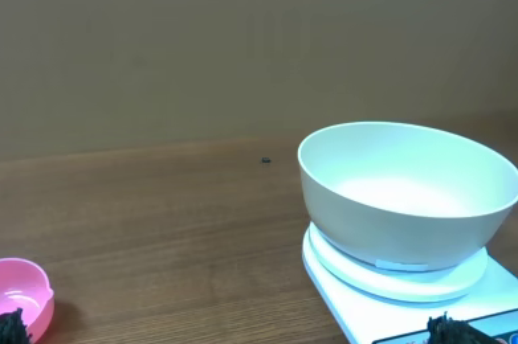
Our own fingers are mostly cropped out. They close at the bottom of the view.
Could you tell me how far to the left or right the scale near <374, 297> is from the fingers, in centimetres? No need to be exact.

10cm to the right.

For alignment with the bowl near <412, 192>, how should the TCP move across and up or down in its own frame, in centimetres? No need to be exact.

17cm to the right / 11cm down.

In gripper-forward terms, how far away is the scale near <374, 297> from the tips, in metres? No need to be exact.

0.18m.

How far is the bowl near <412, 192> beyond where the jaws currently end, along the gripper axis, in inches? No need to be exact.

12in.

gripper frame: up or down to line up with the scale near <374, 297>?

Down.

